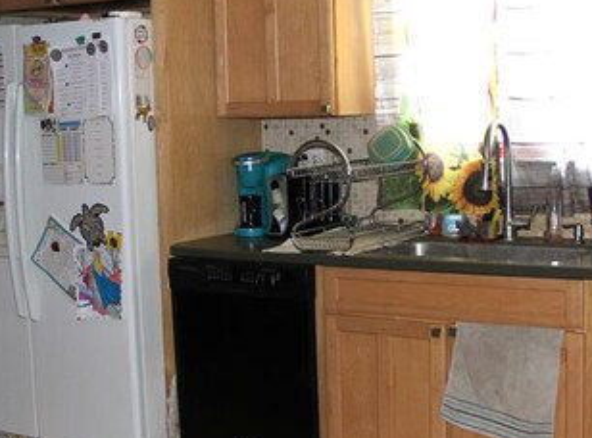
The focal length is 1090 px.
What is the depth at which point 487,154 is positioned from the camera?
374 cm

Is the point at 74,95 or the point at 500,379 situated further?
the point at 74,95

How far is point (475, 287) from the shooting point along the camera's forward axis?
3.35m

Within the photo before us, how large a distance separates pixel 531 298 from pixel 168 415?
1.50 metres

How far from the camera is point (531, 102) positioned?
3.79 metres

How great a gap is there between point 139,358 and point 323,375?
27.6 inches

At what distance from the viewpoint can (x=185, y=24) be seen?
4051 millimetres

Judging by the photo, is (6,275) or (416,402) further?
(6,275)

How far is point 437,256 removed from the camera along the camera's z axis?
12.6 ft

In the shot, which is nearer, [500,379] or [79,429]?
[500,379]

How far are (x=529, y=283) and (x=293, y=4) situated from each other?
4.53 ft

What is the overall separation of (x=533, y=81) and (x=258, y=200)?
1118 millimetres

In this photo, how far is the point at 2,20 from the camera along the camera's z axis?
4646mm

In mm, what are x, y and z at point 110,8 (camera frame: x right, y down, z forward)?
(-734, -838, 4422)

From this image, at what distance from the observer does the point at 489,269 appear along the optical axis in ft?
10.8

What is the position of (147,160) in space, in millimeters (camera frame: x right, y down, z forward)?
(-526, -208, 3941)

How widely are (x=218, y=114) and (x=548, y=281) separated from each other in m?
1.56

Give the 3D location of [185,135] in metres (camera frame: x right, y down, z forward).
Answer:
(-0.41, -0.31, 4.08)

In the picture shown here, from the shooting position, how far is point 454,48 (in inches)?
154

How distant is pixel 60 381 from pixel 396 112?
1601 mm

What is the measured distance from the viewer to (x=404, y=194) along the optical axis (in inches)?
161
